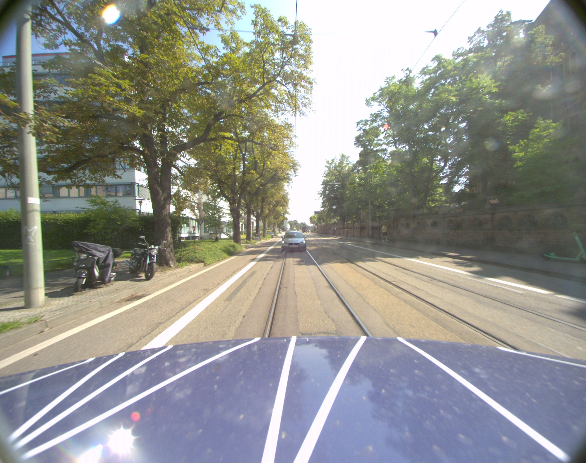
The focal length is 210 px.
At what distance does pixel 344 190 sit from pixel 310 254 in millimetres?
41008

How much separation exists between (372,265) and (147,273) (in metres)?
8.66

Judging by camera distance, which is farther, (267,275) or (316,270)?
(316,270)

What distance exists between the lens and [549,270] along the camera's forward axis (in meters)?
7.04

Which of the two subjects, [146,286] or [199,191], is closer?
[146,286]

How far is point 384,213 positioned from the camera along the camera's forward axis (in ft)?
91.0

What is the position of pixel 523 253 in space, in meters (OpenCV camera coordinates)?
(10.46, 0.92, 9.38)

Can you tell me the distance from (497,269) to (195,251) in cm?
1342

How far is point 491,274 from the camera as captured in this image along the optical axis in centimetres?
726

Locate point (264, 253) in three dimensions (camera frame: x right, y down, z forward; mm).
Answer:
(-2125, 1422, 14546)

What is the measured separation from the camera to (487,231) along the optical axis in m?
11.1

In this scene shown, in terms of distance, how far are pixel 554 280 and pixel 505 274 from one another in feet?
3.60

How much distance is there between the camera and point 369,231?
2811 centimetres

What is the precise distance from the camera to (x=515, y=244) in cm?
975

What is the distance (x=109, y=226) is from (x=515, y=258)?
86.5 ft

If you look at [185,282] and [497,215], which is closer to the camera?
[185,282]

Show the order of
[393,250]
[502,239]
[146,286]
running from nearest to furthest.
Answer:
[146,286] < [502,239] < [393,250]

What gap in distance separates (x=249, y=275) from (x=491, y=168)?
21353mm

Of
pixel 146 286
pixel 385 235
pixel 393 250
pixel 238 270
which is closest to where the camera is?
pixel 146 286

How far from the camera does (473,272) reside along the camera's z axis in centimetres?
758

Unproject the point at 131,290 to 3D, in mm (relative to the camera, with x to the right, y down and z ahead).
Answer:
(-4847, 1687, 6139)

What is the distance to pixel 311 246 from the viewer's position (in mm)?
20630

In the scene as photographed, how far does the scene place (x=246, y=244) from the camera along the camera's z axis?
25046 mm
